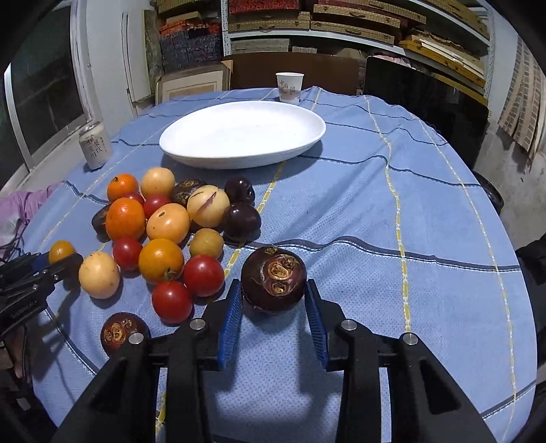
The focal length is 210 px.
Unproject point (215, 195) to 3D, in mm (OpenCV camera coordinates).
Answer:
(-51, -32, 176)

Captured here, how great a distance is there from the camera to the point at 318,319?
0.269 feet

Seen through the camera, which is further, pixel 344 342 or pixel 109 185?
pixel 109 185

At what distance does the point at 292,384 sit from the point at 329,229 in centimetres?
13.2

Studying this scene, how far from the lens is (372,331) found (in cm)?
12.7

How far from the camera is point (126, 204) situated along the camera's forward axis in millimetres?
161

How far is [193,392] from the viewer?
0.042 meters

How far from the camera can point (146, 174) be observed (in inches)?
7.76

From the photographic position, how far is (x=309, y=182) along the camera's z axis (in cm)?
23.9

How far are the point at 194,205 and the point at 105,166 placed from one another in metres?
0.309

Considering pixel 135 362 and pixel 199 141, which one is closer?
pixel 135 362

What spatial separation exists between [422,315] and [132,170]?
1.371 feet

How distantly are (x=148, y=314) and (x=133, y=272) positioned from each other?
45 mm

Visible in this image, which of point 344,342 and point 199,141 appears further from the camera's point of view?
point 199,141

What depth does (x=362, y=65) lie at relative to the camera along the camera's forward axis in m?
0.906

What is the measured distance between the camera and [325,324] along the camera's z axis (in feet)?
0.253

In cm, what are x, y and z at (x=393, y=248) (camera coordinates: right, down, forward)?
(11.2, 1.5, 17.4)
